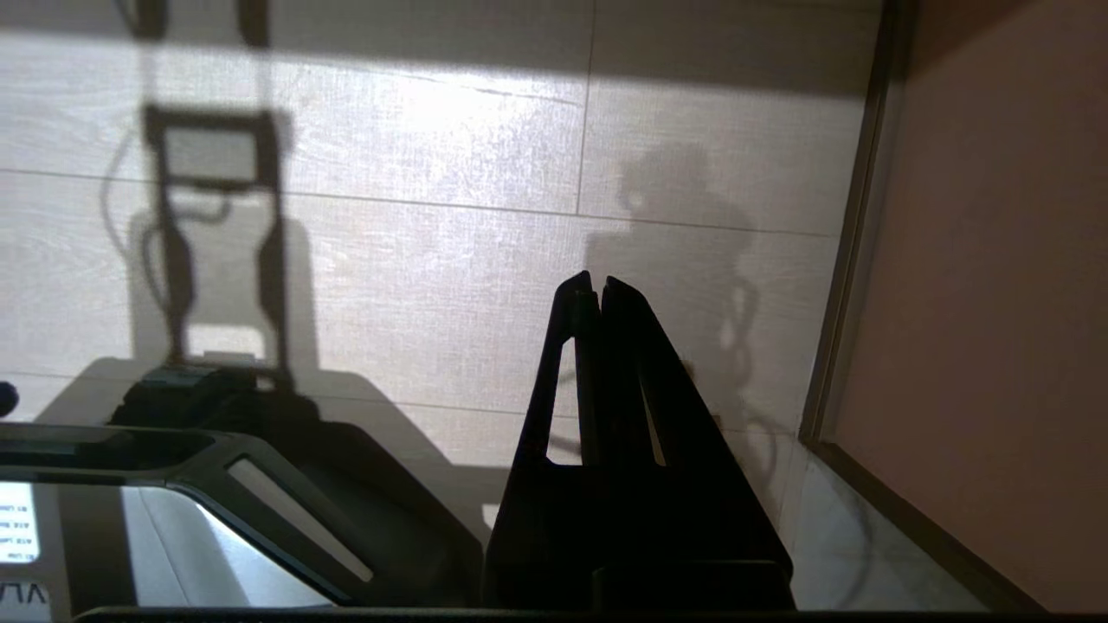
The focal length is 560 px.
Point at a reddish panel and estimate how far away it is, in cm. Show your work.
Position in the image: (995, 304)
Opposite edges: (971, 37), (971, 549)
Apparent size = 549 − 37 = 512 px
Actual size ≈ 34.0 cm
Distance from the camera = focal length × actual size ÷ apparent size = 560 × 34.0 ÷ 512 = 37.2 cm
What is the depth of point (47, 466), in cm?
30.8
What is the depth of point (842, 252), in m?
0.511
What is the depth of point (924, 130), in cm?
42.8
